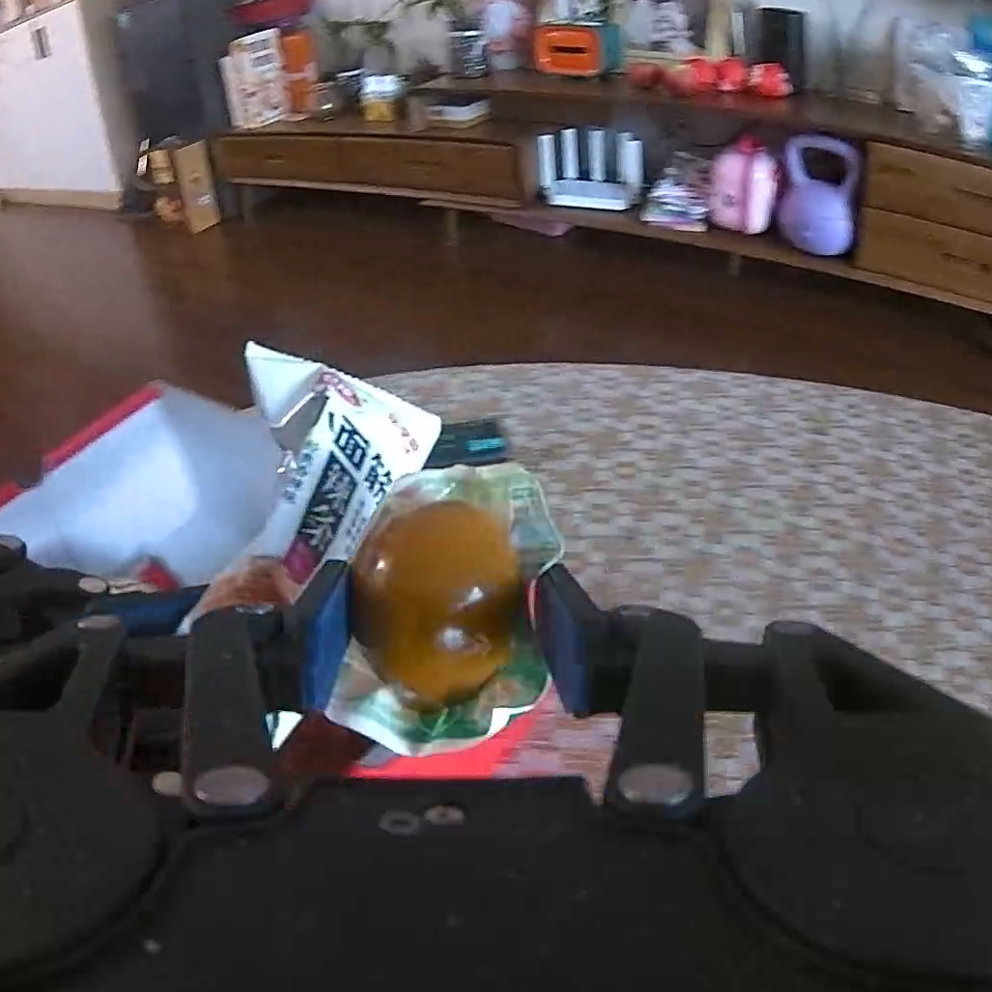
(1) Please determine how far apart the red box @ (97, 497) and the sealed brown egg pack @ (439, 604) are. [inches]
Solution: 14.0
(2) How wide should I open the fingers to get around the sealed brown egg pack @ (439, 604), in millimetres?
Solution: 33
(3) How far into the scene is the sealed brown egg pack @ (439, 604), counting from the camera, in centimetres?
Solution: 12.5
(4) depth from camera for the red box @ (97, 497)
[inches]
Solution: 16.1
